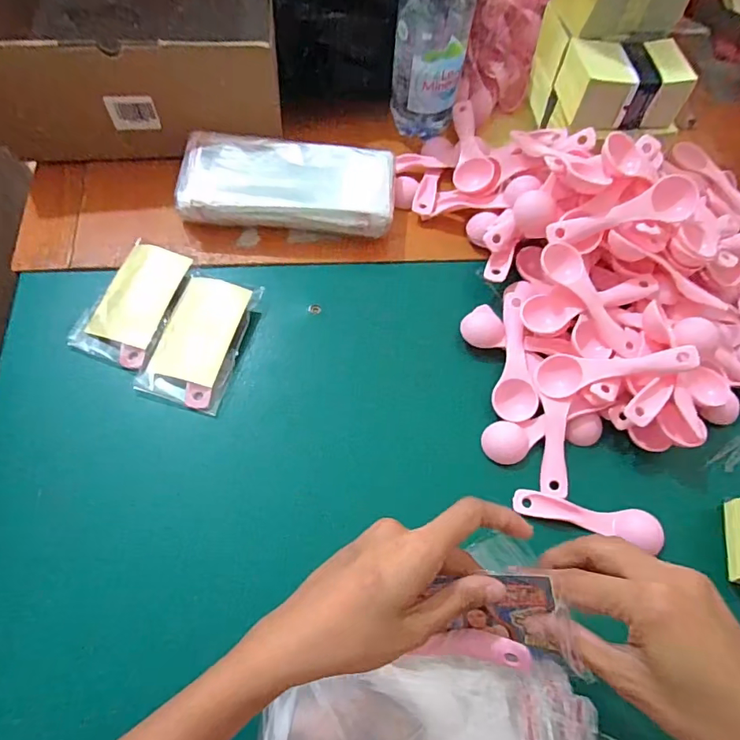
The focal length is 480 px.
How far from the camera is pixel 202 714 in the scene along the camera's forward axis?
199 mm

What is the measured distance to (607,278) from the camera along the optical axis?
0.43m

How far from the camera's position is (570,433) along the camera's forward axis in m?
0.38

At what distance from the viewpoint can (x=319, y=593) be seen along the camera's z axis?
21.8 centimetres

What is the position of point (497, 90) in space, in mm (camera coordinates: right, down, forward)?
(130, -282, 525)

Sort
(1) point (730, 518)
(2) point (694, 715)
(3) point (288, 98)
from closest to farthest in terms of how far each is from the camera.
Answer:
(2) point (694, 715)
(1) point (730, 518)
(3) point (288, 98)

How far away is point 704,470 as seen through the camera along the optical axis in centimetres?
38.6

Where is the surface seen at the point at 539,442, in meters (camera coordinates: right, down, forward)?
(0.136, 0.060, 0.383)

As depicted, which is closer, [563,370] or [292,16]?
[563,370]

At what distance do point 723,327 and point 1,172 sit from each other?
0.68 metres

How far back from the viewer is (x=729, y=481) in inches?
15.13

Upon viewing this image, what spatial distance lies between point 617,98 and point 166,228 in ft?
1.34

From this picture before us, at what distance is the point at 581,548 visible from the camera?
0.25 metres

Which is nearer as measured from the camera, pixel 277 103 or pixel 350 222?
pixel 350 222

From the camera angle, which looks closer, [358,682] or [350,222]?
[358,682]

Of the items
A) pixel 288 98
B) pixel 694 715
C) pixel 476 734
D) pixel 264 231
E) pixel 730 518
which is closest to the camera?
pixel 694 715

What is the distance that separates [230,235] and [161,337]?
123 millimetres

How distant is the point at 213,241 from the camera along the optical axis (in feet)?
1.51

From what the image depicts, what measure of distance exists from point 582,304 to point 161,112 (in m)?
0.41

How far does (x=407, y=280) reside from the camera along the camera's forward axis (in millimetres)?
465

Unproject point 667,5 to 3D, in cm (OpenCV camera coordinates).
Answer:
(25.0, -30.3, 43.9)

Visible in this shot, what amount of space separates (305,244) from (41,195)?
253 millimetres

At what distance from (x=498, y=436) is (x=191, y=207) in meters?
0.33
